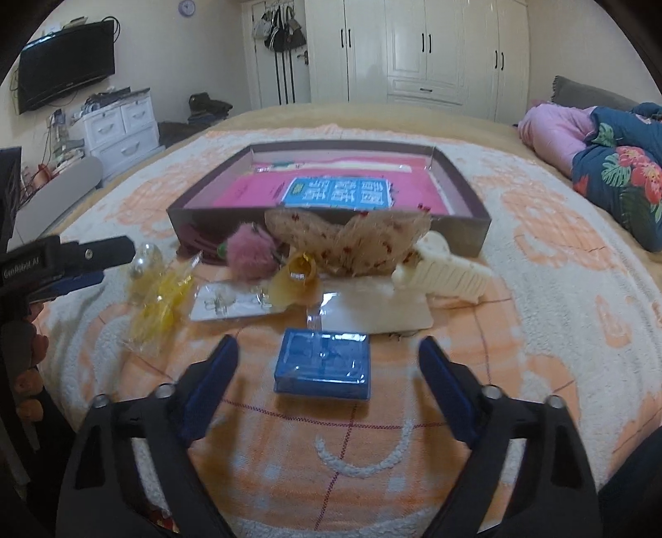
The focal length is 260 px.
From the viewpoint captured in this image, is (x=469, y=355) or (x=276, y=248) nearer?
(x=469, y=355)

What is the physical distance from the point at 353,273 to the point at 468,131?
901 millimetres

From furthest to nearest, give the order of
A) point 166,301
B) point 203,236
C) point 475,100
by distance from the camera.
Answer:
point 475,100 > point 203,236 > point 166,301

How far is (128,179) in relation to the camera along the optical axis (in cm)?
43.4

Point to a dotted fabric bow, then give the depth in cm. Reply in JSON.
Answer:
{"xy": [347, 240], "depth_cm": 13.4}

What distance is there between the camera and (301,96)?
101.53 inches

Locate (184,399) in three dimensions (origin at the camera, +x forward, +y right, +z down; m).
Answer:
(0.065, -0.046, 0.041)

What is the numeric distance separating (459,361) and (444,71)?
2787 mm

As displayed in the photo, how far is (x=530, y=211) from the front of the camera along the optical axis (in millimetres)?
259

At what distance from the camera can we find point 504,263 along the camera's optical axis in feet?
0.61

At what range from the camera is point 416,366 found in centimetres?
12.5

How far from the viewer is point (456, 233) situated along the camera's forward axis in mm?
184

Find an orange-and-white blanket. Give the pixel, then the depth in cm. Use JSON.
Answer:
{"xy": [538, 331], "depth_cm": 12.8}

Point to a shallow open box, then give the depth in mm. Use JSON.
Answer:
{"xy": [463, 182], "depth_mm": 239}

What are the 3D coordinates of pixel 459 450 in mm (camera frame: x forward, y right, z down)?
(86, 62, 84)

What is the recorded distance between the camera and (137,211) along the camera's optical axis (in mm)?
302

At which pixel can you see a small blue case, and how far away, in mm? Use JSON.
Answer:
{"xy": [322, 364], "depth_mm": 104}

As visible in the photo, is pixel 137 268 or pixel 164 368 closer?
pixel 164 368

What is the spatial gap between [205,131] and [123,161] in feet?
2.35

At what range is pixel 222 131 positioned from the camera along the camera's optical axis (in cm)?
70.1

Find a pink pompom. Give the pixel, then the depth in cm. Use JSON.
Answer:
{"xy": [250, 248], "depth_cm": 15.6}

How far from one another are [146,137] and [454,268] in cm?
178.7
